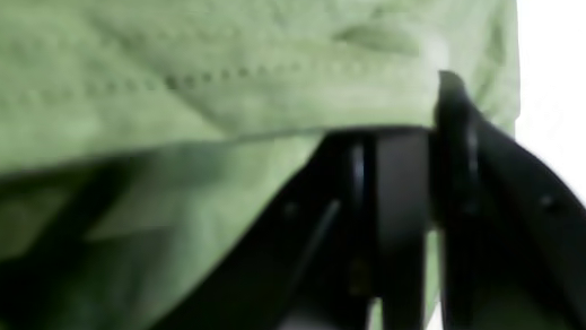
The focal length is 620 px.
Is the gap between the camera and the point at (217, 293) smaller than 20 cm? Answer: Yep.
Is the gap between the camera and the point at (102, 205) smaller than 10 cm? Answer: Nope.
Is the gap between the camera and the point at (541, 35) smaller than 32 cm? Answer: Yep.
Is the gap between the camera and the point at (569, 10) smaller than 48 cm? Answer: Yep.
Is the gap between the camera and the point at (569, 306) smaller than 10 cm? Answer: Yep.
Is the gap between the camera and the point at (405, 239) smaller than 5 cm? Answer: Nope.
